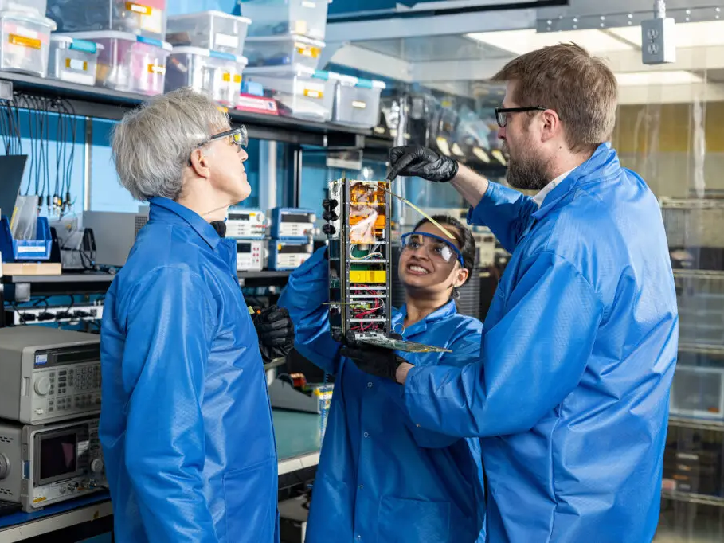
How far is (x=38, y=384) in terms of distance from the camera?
2.31 m

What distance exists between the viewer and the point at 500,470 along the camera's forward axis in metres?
1.81

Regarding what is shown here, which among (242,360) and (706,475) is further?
(706,475)

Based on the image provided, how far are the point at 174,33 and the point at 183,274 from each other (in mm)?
2168

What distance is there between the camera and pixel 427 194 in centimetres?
498

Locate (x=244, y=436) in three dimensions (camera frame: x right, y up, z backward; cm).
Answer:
(-25, -35, -187)

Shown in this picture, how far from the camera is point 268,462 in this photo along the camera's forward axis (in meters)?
1.94

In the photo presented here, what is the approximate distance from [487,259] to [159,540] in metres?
3.29

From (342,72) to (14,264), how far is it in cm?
267

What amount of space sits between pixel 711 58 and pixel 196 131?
10.9 feet

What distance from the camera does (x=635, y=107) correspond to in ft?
15.1

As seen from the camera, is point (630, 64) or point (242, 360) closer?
point (242, 360)

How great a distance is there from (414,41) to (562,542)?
3.64 m

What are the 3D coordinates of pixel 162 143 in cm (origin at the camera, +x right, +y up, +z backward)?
(-43, 27, -188)

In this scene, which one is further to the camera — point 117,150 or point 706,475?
point 706,475

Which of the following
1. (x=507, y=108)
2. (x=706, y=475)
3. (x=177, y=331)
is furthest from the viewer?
(x=706, y=475)

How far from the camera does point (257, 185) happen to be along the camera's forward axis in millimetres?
4608

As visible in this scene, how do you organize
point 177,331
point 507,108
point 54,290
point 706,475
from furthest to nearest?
point 706,475 > point 54,290 > point 507,108 > point 177,331

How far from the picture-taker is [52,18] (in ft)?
11.1

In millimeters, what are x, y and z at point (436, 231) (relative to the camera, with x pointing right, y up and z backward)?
(209, 112, -2438)

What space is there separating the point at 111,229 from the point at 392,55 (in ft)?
7.20

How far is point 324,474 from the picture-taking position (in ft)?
7.30

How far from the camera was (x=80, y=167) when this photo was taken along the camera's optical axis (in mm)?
3643
